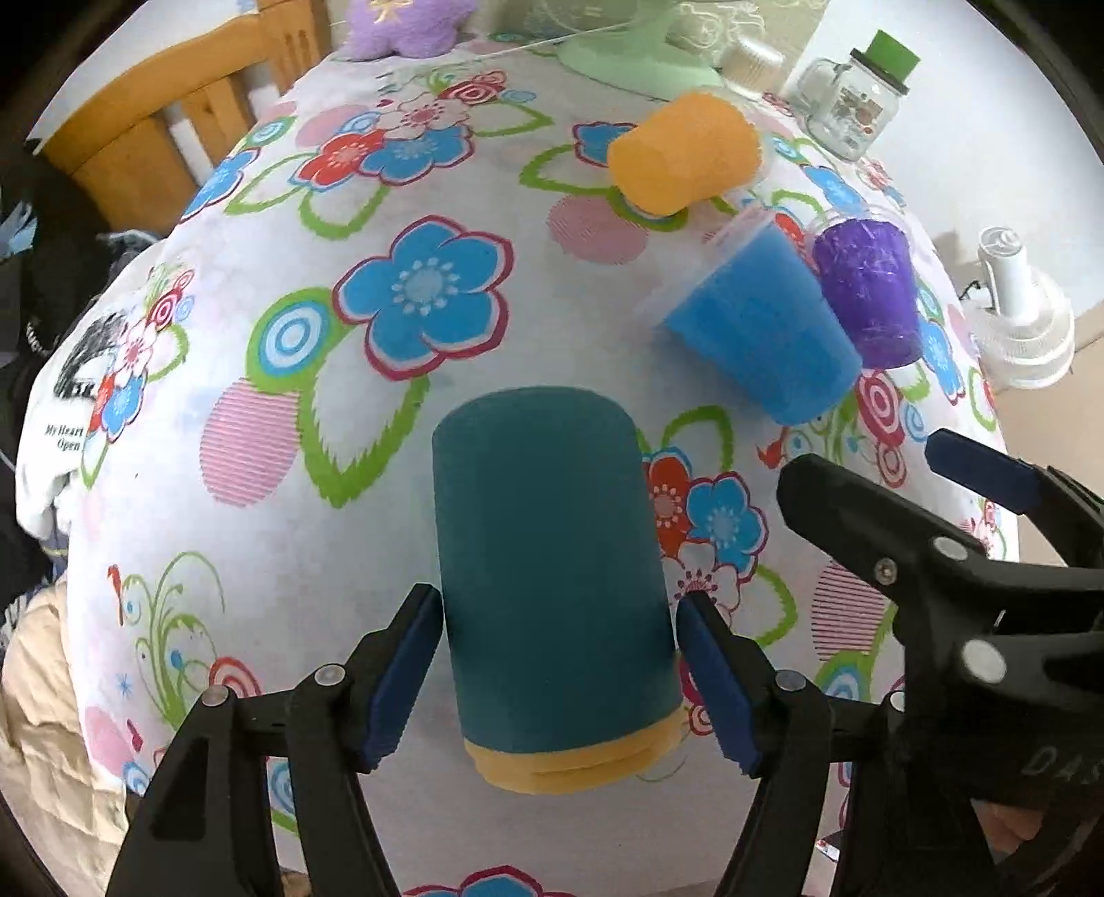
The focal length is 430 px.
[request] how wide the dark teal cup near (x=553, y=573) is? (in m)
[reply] 0.061 meters
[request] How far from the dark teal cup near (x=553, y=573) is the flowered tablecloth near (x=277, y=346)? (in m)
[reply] 0.166 meters
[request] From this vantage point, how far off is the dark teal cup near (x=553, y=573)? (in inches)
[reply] 3.9 inches
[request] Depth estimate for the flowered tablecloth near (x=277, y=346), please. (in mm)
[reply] 160 millimeters
